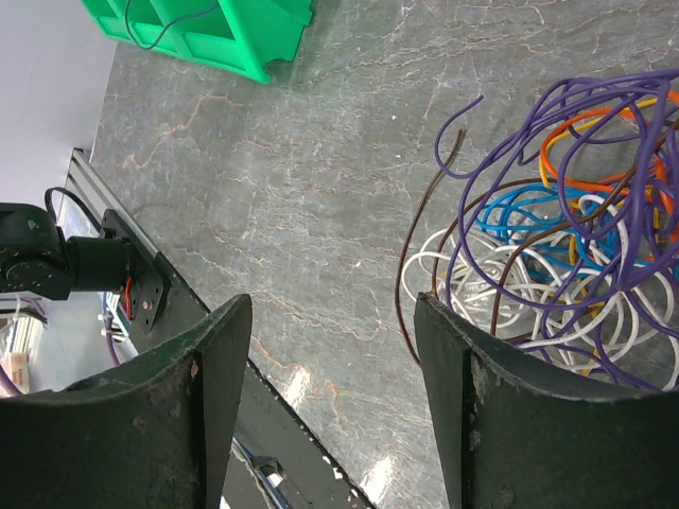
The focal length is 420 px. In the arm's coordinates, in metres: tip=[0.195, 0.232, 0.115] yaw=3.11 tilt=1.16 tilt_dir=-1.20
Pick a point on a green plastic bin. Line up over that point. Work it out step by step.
Green plastic bin: at (246, 34)
Where the gripper would land: (458, 304)
Error right in the picture ≈ -0.117 m
Error up in the picture ≈ 0.185 m
Picture right, in the arm's axes = (cos(yaw), sin(yaw)) = (cos(3.11), sin(3.11)) = (-1.000, 0.032)
Picture up, in the arm's axes = (-sin(yaw), cos(yaw)) = (-0.032, -1.000)
Move = error right · picture right + error up · picture up = -0.117 · (-1.000, 0.032) + 0.185 · (-0.032, -1.000) = (0.111, -0.189) m
New position = tip + move = (0.195, 0.232) + (0.111, -0.189) = (0.306, 0.043) m
Length of the move = √(0.111² + (-0.189)²) = 0.219 m
Lined up to begin with (within 0.02 m)? 0.219 ≥ 0.02, so no
